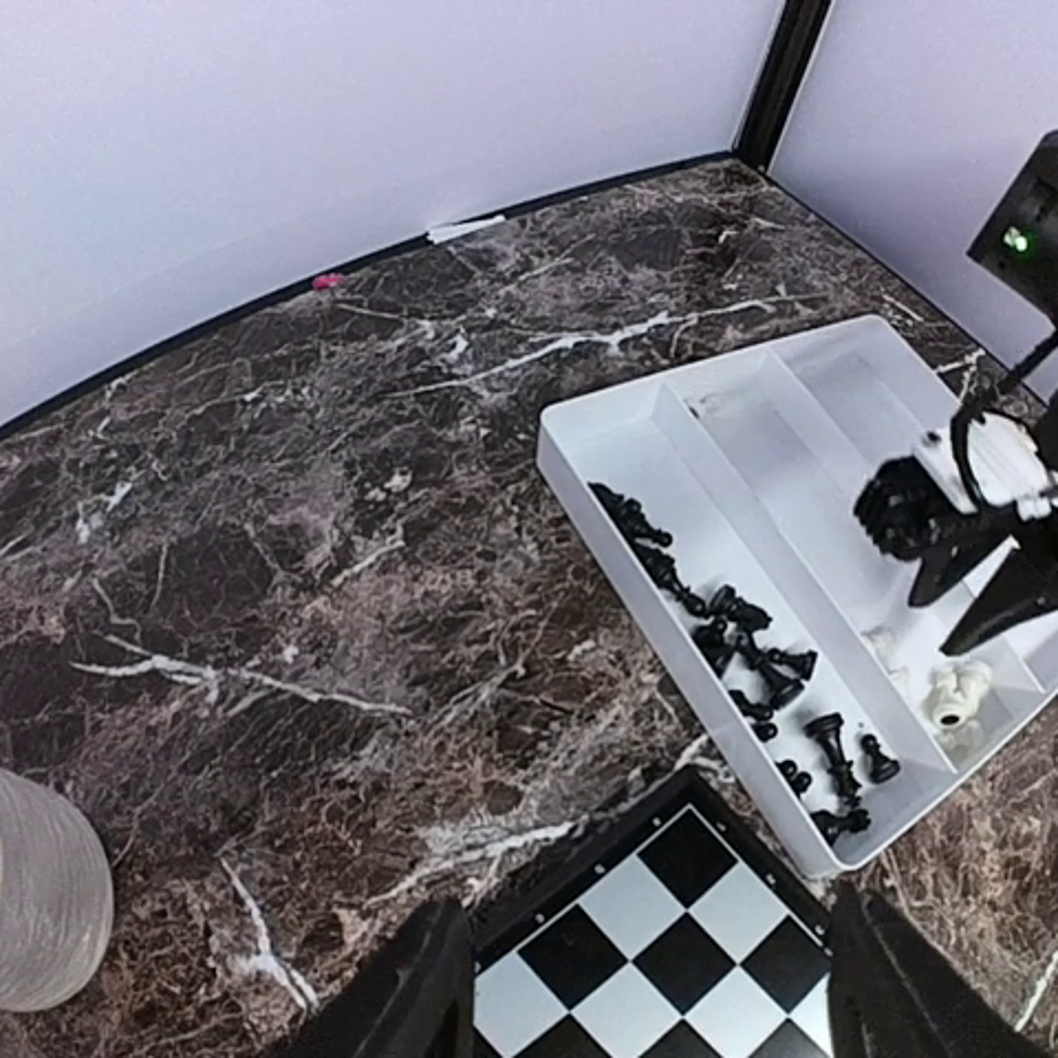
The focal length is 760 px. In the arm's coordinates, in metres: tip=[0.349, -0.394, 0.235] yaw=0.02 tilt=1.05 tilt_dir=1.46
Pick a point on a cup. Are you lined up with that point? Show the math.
Cup: pixel (27, 869)
Spot straight below the gripper: (530, 976)
Offset right in the picture ≈ -0.183 m
Offset up in the picture ≈ 0.004 m
Picture right, in the arm's axes = (cos(yaw), sin(yaw)) = (cos(0.02), sin(0.02)) = (1.000, 0.020)
Picture up, in the arm's axes = (-sin(yaw), cos(yaw)) = (-0.020, 1.000)
Move = offset right * picture right + offset up * picture up = -0.183 * (1.000, 0.020) + 0.004 * (-0.020, 1.000) = (-0.183, 0.000) m
New position = tip + move = (0.349, -0.394) + (-0.183, 0.000) = (0.166, -0.394) m
Distance to move = sqrt((-0.183)^2 + 0.000^2) = 0.183 m
Lined up (within 0.02 m)? 0.183 >= 0.02, so no
